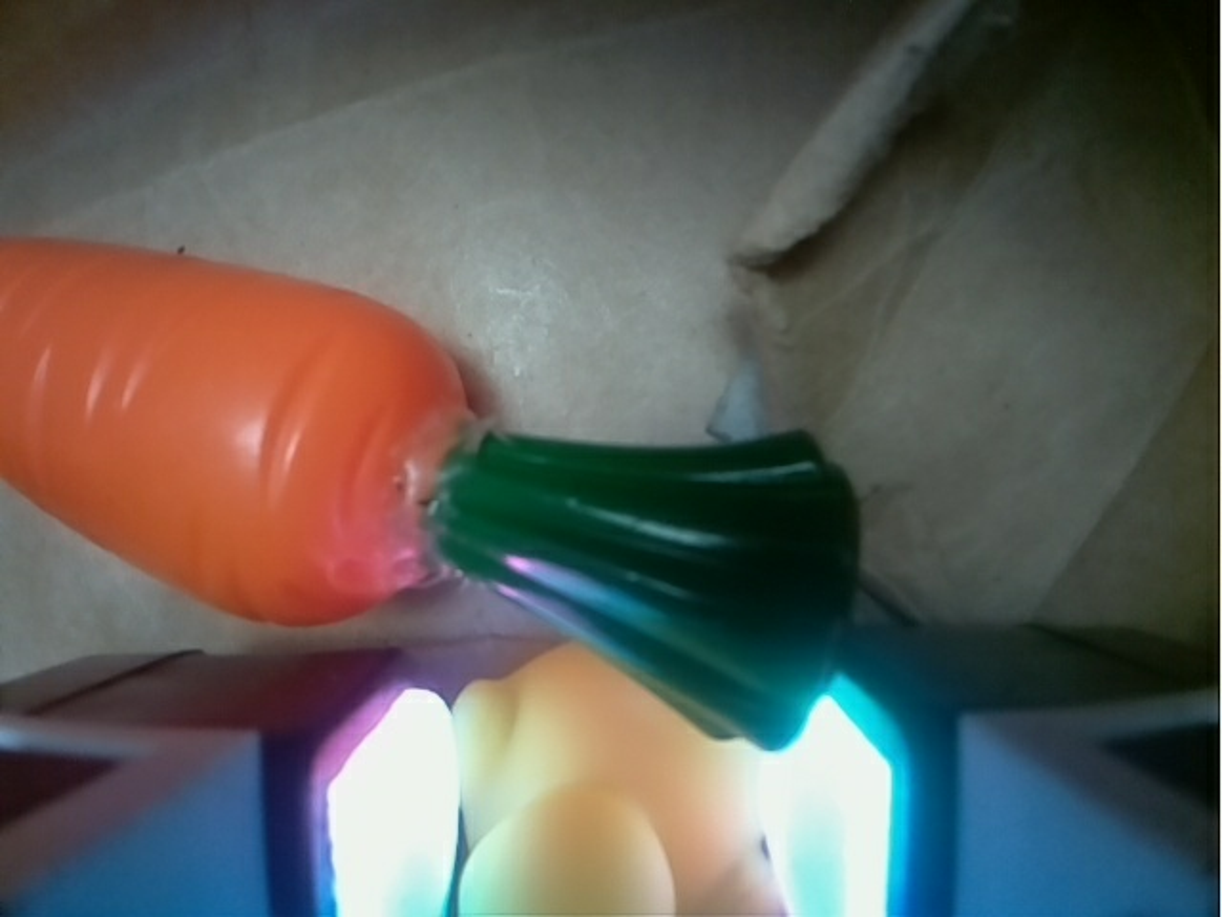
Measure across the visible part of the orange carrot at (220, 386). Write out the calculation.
Actual size ≈ 3.0 cm
Opposite edges: (175, 584), (247, 269)
Size in the image = √((247 − 175)² + (584 − 269)²) = 323 px
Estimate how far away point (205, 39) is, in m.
0.069
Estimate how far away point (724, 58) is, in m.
0.065
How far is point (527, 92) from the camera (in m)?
0.067
